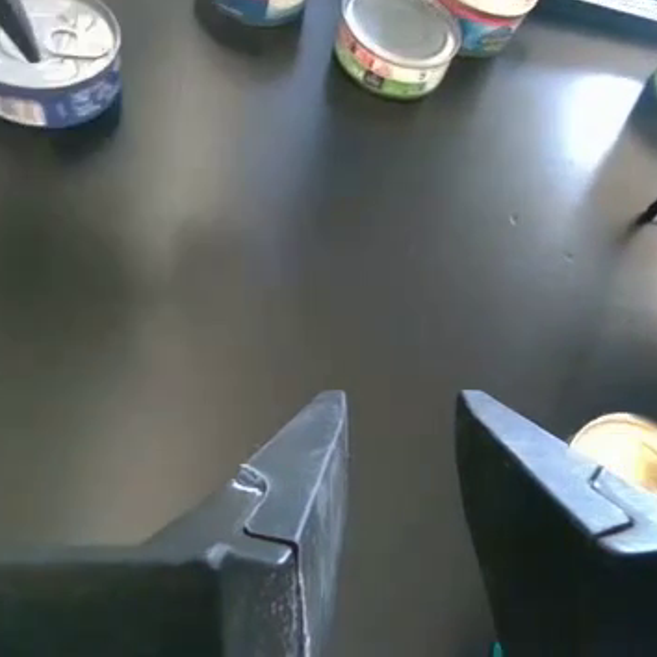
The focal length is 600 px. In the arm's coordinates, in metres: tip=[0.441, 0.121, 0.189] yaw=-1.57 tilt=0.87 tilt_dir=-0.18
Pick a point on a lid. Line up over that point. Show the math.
Lid: at (399, 23)
Where the gripper would land: (289, 560)
Offset right in the image ≈ 0.052 m
Offset up in the image ≈ 0.354 m
Image right, in the arm's axes = (cos(yaw), sin(yaw)) = (cos(-1.57), sin(-1.57)) = (0.001, -1.000)
Image up, in the arm's axes = (-sin(yaw), cos(yaw)) = (1.000, 0.001)
Move = offset right × image right + offset up × image up = 0.052 × (0.001, -1.000) + 0.354 × (1.000, 0.001) = (0.354, -0.052) m
Target = tip + move = (0.441, 0.121) + (0.354, -0.052) = (0.795, 0.069) m
Length of the move = √(0.354² + (-0.052)²) = 0.358 m
Lined up before moving (within 0.02 m)? 0.358 ≥ 0.02, so no
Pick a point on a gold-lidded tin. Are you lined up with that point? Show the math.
Gold-lidded tin: at (622, 440)
Where the gripper would land: (289, 560)
Offset right in the image ≈ 0.161 m
Offset up in the image ≈ 0.058 m
Image right, in the arm's axes = (cos(yaw), sin(yaw)) = (cos(-1.57), sin(-1.57)) = (0.001, -1.000)
Image up, in the arm's axes = (-sin(yaw), cos(yaw)) = (1.000, 0.001)
Move = offset right × image right + offset up × image up = 0.161 × (0.001, -1.000) + 0.058 × (1.000, 0.001) = (0.058, -0.161) m
Target = tip + move = (0.441, 0.121) + (0.058, -0.161) = (0.499, -0.040) m
Length of the move = √(0.058² + (-0.161)²) = 0.171 m
Lined up (within 0.02 m)? 0.171 ≥ 0.02, so no
